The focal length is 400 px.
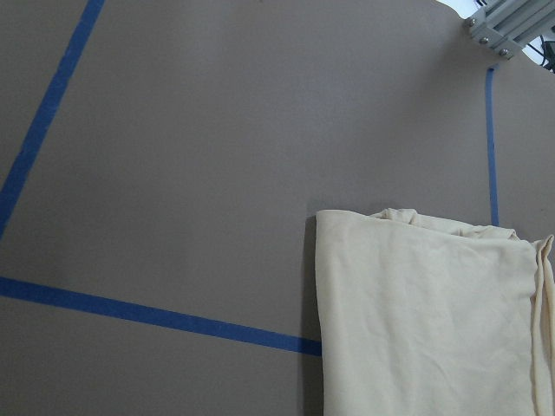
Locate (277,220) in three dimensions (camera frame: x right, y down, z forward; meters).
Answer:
(0.000, 0.008, 0.302)

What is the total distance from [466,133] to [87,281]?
378mm

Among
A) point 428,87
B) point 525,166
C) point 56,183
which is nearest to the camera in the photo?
point 56,183

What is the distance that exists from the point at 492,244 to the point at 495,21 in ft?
0.837

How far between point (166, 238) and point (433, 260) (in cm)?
22.2

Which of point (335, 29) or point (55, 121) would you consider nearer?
point (55, 121)

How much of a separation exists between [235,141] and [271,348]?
0.152 metres

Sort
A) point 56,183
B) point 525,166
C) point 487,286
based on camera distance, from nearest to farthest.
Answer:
point 56,183 < point 487,286 < point 525,166

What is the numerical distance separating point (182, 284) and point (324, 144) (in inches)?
6.52

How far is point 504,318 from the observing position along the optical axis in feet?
1.164

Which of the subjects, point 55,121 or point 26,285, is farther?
point 55,121

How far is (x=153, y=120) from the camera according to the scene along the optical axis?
285mm

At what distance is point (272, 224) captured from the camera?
299 millimetres

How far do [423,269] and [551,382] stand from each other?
0.532ft

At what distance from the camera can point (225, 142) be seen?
30.3 cm

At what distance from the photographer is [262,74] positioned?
1.098 feet

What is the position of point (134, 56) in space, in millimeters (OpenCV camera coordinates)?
(-104, -112, 293)

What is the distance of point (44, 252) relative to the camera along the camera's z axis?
9.22 inches

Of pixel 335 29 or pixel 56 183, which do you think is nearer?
pixel 56 183

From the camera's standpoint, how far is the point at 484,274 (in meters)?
0.360

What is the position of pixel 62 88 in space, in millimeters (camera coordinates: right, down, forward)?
(-142, -80, 265)

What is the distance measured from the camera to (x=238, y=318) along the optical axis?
269mm

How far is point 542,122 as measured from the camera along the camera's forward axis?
1.582 feet
